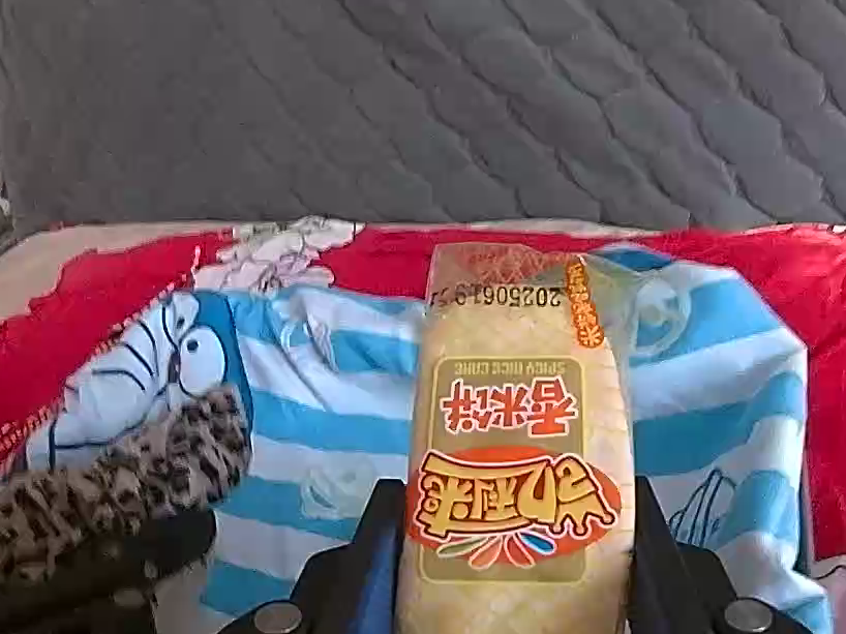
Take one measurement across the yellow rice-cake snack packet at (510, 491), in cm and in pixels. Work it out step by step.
Physical size ≈ 3.7 cm
Edges: (407, 488), (632, 496)
Size in pixels = √((632 - 407)² + (496 - 488)²) = 225 px
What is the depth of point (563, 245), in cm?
38.4
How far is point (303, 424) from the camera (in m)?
0.280
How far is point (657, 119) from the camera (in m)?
0.426
